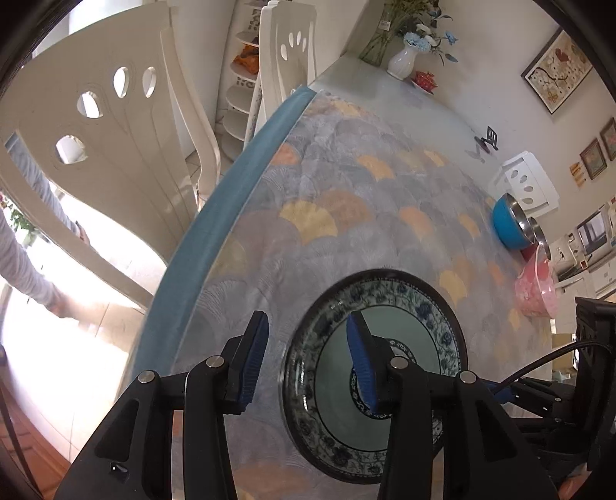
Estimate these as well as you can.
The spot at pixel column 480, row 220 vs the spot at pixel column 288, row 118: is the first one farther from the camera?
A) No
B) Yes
B)
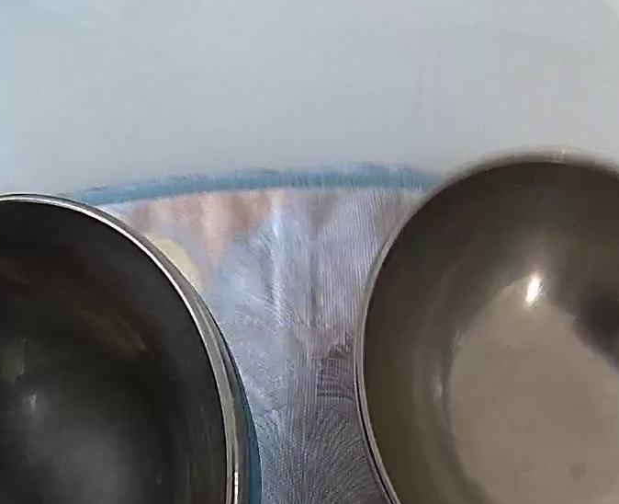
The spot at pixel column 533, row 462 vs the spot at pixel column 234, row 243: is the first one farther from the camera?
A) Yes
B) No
B)
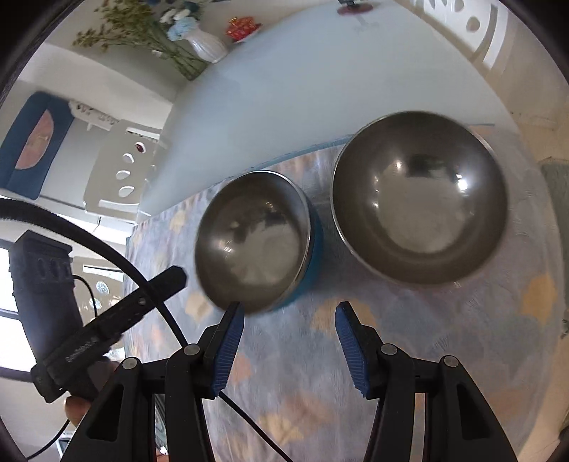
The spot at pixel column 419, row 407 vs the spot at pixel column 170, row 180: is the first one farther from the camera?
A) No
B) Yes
A)
